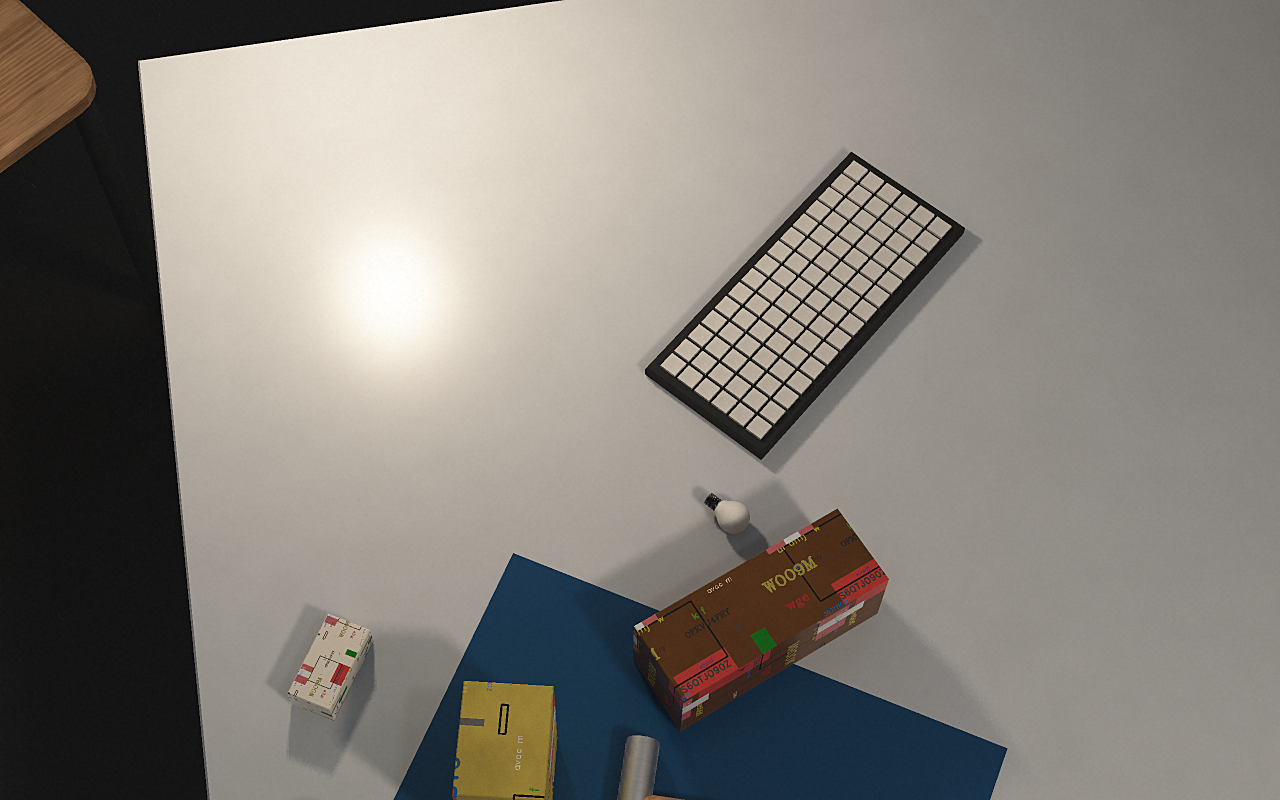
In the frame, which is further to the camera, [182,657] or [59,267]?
[59,267]

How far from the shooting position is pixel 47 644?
2.316 m

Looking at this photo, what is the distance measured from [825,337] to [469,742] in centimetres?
51.2

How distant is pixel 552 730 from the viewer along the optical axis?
4.907ft

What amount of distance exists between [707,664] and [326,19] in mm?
1497

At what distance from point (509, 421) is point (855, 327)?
0.316 meters

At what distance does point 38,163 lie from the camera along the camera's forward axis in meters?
2.627

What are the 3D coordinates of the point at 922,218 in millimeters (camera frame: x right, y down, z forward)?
(257, -165, 1800)

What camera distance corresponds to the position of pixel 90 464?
7.955ft

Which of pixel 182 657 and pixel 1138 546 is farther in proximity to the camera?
pixel 182 657

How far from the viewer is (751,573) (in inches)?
61.86

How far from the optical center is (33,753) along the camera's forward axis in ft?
7.400

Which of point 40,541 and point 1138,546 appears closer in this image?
point 1138,546

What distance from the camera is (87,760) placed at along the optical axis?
225.3 centimetres

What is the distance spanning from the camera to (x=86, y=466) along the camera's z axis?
2.423 meters

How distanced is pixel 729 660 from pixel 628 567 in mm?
155

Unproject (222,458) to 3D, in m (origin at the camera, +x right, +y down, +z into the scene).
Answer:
(-0.358, 0.050, 1.696)
